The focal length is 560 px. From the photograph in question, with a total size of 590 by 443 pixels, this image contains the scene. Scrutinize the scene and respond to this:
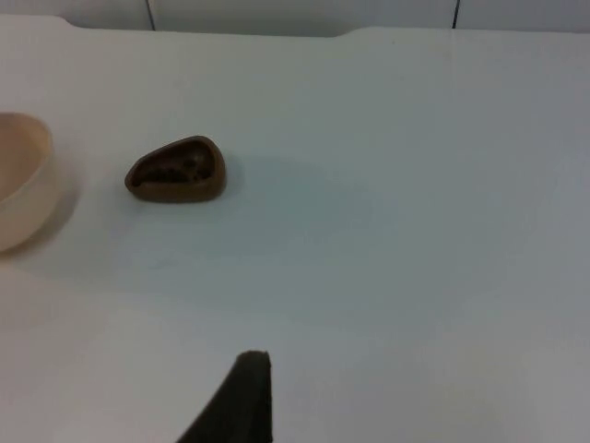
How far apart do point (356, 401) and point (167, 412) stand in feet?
0.443

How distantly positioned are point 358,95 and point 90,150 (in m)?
0.295

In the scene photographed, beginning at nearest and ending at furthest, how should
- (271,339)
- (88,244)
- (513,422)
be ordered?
(513,422), (271,339), (88,244)

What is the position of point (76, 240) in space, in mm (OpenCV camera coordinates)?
(-197, 3, 512)

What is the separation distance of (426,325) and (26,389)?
0.305 metres

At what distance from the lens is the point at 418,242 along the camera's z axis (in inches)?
19.40

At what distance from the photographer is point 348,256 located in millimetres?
486

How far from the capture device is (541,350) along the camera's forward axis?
0.422 meters

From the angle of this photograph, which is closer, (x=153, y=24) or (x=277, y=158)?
(x=277, y=158)

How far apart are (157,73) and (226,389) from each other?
25.12 inches

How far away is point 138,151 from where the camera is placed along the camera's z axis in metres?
0.586

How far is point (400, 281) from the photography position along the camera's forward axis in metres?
0.467

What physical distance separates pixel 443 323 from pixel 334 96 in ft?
1.003

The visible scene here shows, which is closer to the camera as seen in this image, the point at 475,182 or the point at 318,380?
the point at 318,380

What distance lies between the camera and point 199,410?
403mm

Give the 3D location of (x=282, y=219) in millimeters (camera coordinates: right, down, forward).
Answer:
(-11, -17, 517)

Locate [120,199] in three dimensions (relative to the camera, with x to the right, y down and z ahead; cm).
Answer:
(-16.7, -3.6, 54.3)

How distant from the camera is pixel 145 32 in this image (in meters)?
0.737

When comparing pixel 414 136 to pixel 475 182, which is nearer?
pixel 475 182

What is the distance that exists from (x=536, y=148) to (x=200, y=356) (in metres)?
0.384

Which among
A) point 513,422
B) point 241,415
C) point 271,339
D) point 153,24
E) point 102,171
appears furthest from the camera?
point 153,24

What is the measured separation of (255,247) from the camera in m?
0.497

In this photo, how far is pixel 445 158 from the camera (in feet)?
1.838
